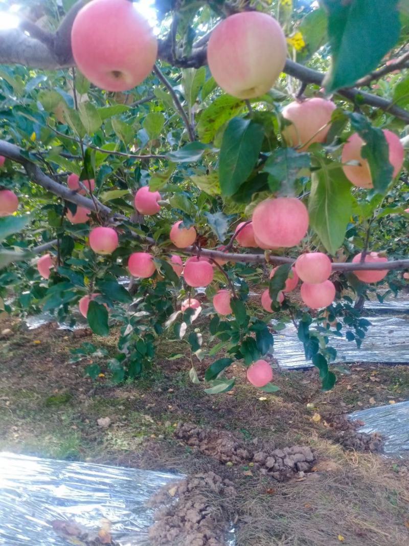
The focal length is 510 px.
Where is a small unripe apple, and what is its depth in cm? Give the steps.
Position in the image: (246, 54)
Edges: (236, 95), (257, 11)
Apparent size = sqrt((257 - 236)^2 + (95 - 11)^2) = 87 px
Physical size: about 7.8 cm
Depth = focal length * physical size / apparent size = 510 * 7.8 / 87 = 45.7 cm
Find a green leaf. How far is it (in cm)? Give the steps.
Position in the image: (330, 206)
Edges: (330, 169), (331, 253)
Apparent size = sqrt((331 - 330)^2 + (253 - 169)^2) = 84 px
Physical size: about 9.2 cm
Depth = focal length * physical size / apparent size = 510 * 9.2 / 84 = 55.9 cm
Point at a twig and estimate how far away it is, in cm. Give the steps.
Position in the image: (176, 103)
Edges: (155, 65), (195, 139)
Apparent size = sqrt((195 - 155)^2 + (139 - 65)^2) = 84 px
Physical size: about 10.3 cm
Depth = focal length * physical size / apparent size = 510 * 10.3 / 84 = 62.5 cm
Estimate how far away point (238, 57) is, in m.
0.455
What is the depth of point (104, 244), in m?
0.832
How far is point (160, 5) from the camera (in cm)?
45.4
